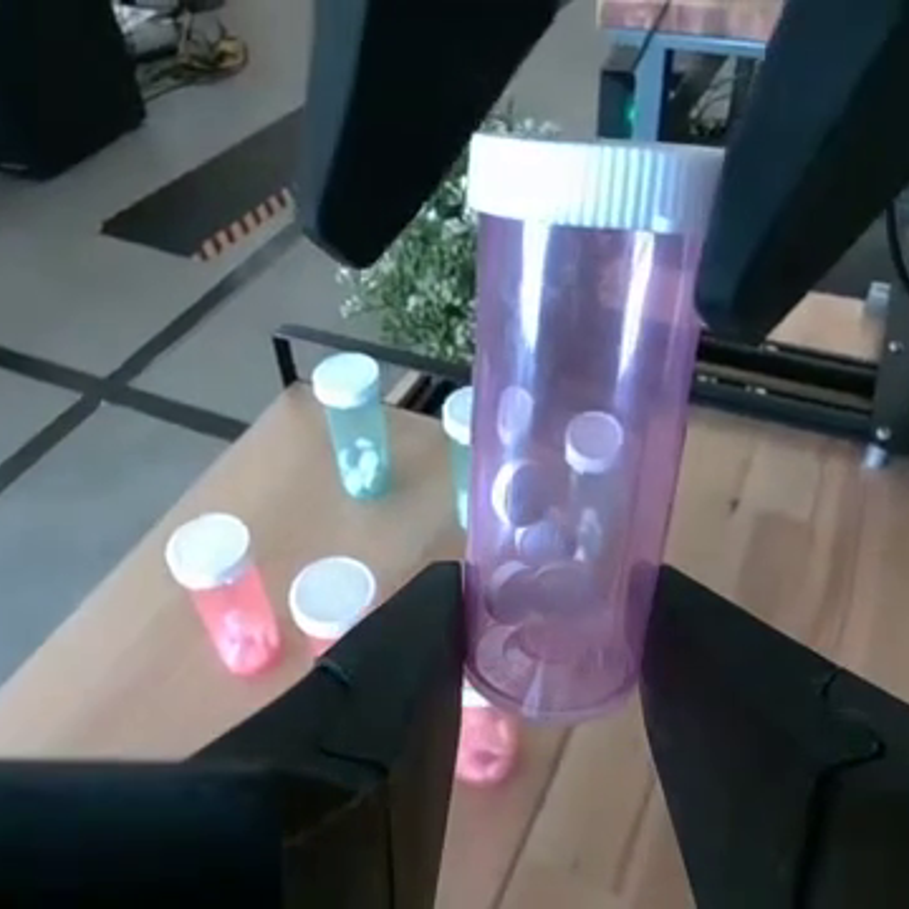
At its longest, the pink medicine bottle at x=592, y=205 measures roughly 2.6in.
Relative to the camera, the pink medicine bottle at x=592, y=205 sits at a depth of 3.1in.
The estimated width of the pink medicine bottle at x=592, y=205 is 0.9in.
